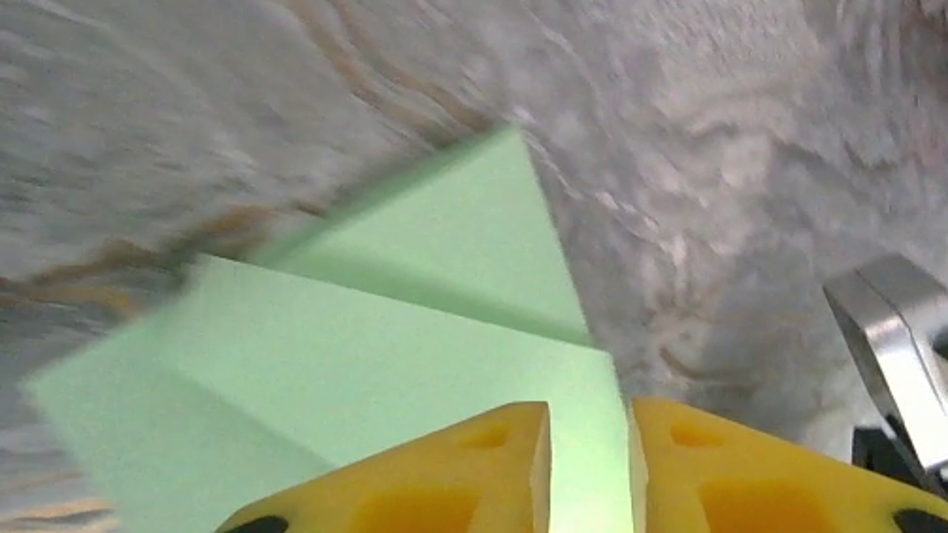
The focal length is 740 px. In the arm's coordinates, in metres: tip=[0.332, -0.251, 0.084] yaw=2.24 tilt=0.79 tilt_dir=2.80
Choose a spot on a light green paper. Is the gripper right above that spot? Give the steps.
Light green paper: pixel (349, 371)
Going straight down, the gripper lands at: (368, 327)
Gap right in the image ≈ -0.003 m
Gap up in the image ≈ -0.008 m
Image right, in the arm's axes = (cos(yaw), sin(yaw)) = (cos(2.24), sin(2.24)) = (-0.620, 0.784)
Image up, in the arm's axes = (-sin(yaw), cos(yaw)) = (-0.784, -0.620)
Move = gap right * image right + gap up * image up = -0.003 * (-0.620, 0.784) + (-0.008) * (-0.784, -0.620) = (0.008, 0.003) m
Target = tip + move = (0.332, -0.251) + (0.008, 0.003) = (0.340, -0.248) m
Length of the move = sqrt(0.008^2 + 0.003^2) = 0.009 m
Lined up (within 0.02 m)? 0.009 < 0.02, so yes
